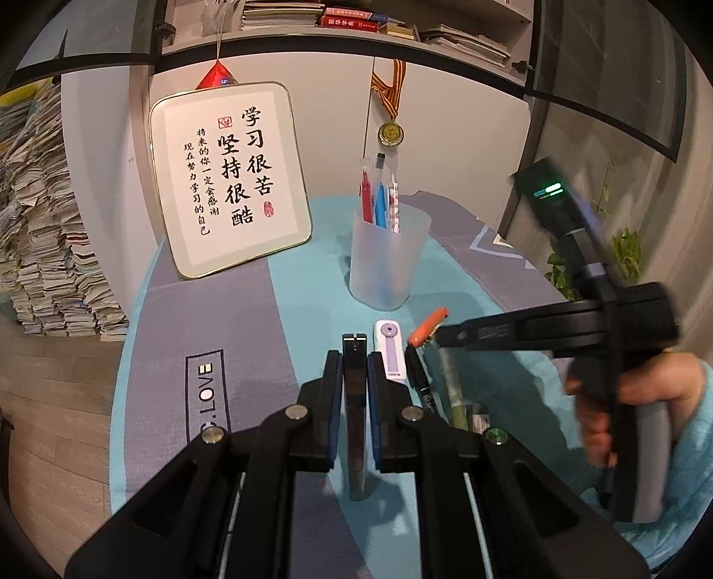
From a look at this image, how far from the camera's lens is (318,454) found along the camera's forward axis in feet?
0.215

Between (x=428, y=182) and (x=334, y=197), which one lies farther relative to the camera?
(x=428, y=182)

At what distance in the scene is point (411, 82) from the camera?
0.510 metres

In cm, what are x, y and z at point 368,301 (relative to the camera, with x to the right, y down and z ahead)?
(1.1, 1.2, 29.0)

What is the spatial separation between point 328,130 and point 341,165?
9.7 centimetres

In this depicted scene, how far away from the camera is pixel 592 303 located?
0.086 meters

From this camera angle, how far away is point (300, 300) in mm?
290

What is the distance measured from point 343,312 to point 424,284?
113mm

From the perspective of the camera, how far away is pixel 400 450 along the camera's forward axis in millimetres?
69

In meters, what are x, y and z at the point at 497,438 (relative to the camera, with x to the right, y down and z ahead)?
(0.041, 0.044, 0.064)

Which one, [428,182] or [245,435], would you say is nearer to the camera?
[245,435]

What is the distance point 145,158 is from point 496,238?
30.19 inches

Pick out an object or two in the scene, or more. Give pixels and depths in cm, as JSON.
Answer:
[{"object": "red pen", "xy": [366, 196], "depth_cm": 25.9}, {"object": "patterned pink pen", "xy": [393, 205], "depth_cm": 27.3}, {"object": "frosted translucent plastic pen cup", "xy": [387, 263], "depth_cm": 25.1}]

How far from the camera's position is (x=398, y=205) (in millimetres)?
279

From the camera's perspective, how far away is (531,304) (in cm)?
32.2

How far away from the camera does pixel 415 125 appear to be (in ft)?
1.938

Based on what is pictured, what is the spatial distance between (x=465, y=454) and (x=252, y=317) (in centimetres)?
24.4

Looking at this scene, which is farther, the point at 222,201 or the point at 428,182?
the point at 428,182
